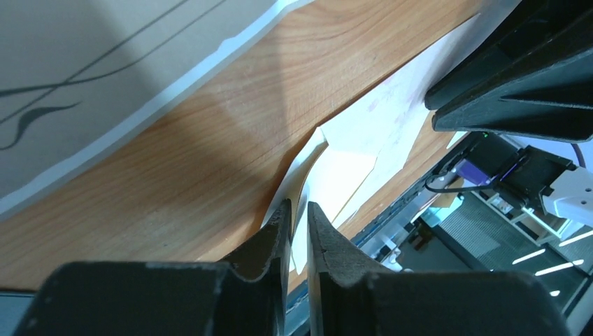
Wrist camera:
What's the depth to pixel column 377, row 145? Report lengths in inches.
7.6
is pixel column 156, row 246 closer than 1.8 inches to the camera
No.
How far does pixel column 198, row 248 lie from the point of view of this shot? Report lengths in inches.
5.1
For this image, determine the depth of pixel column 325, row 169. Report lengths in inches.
6.1
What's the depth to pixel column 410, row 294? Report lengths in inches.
1.3
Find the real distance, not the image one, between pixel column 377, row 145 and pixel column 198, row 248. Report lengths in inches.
4.8
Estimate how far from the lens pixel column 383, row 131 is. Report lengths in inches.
7.2
